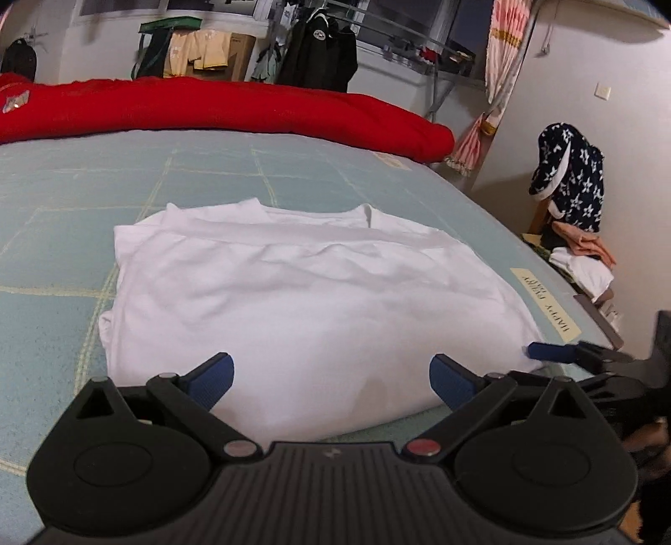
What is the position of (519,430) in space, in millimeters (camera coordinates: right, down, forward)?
(42, 34, 56)

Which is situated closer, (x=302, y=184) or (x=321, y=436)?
(x=321, y=436)

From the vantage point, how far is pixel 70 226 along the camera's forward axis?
0.225 m

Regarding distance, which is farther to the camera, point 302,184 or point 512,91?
point 512,91

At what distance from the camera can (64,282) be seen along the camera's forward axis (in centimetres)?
17.4

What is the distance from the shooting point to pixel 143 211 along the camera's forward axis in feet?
0.941

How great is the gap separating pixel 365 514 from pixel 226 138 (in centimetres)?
69.6

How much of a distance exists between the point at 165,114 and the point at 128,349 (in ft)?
2.101

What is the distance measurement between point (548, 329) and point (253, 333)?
1.228 ft

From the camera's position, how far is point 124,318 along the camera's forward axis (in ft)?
0.555

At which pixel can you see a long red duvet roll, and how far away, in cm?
(235,109), 63.6 cm

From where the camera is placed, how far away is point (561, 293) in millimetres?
462

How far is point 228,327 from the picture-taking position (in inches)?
7.64

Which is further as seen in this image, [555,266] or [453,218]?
[555,266]

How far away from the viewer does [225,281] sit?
0.741 feet

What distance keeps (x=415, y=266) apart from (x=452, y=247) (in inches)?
3.56

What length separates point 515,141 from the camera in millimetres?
1465

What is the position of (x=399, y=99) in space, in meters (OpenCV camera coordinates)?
(0.574, -1.571, 2.344)

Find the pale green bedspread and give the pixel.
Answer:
[55,260]

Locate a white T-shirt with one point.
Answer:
(302,293)
